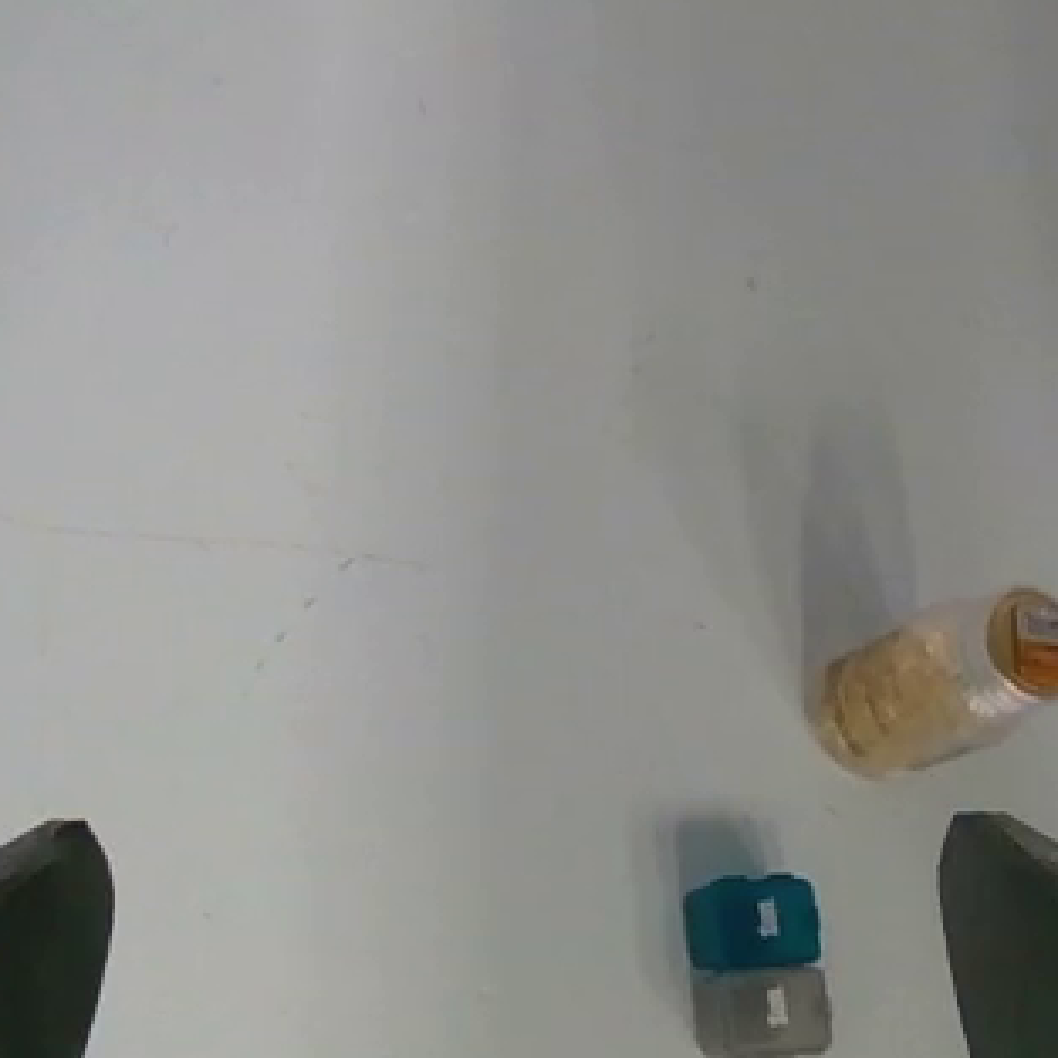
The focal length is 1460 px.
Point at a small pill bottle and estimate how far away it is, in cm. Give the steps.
Location: (968, 667)
Edges: (916, 619), (980, 746)
Apparent size = √((980 − 916)² + (746 − 619)²) = 142 px
Real size ≈ 4.6 cm
Depth = focal length × real size / apparent size = 1460 × 4.6 / 142 = 47.3 cm
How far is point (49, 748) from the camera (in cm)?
42.3
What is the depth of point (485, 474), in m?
0.51
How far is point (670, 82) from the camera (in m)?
0.59
